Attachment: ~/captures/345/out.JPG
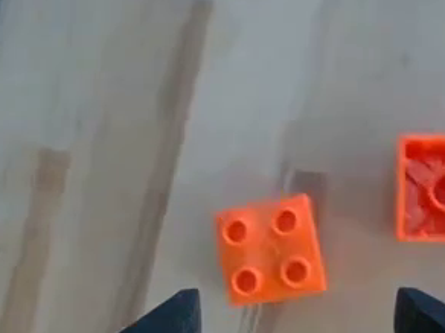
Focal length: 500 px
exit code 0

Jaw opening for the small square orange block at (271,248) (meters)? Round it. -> 0.03 meters.
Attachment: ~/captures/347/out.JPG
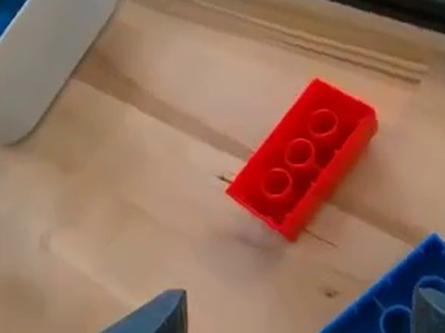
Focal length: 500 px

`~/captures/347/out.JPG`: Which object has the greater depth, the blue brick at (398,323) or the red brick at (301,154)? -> The red brick.
